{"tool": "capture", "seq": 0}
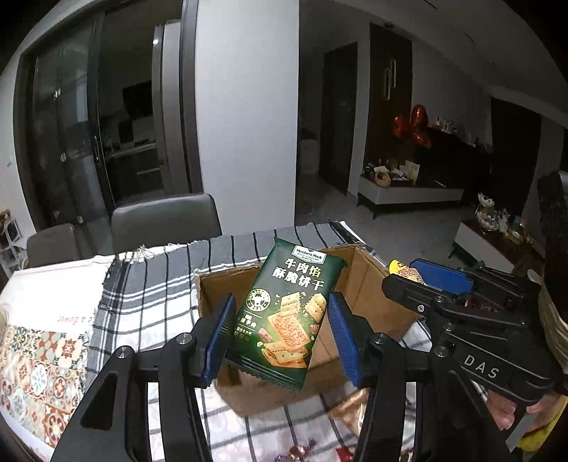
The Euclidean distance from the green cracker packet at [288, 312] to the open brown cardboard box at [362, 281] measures 235 millimetres.
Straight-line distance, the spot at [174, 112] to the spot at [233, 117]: 379 millimetres.
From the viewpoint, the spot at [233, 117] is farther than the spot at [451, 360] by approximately 1006 millimetres.
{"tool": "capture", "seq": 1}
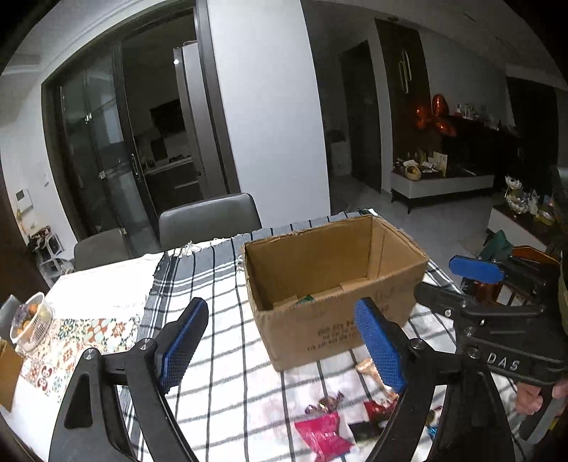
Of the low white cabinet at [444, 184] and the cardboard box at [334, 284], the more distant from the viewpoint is the low white cabinet.
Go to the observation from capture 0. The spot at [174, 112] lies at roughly 1033 millimetres from the camera.
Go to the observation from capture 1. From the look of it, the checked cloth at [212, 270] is 546 millimetres from the camera.
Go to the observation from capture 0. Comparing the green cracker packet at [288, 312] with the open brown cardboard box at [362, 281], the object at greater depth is the open brown cardboard box.
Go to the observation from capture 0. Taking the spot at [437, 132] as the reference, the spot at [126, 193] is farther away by 580 millimetres.
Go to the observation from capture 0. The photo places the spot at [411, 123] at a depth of 2022 millimetres.
